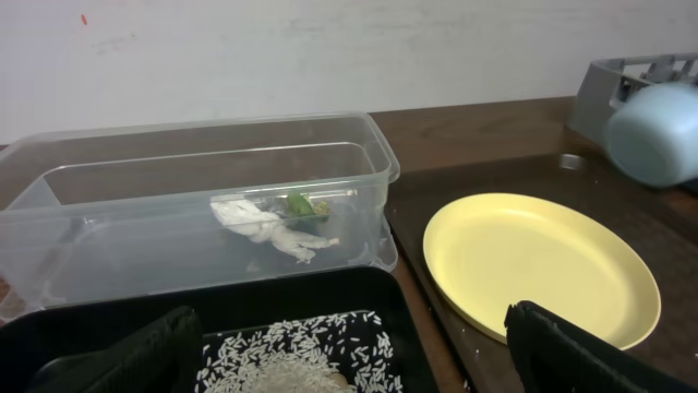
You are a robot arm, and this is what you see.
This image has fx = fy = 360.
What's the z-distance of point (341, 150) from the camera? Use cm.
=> around 37.4 centimeters
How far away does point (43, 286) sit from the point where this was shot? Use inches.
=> around 10.4 inches
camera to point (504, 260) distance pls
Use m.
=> around 0.325 meters
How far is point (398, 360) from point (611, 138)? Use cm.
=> around 40.6 centimeters
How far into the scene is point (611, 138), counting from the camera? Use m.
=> around 0.447 meters
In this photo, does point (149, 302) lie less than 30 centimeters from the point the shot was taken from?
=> yes
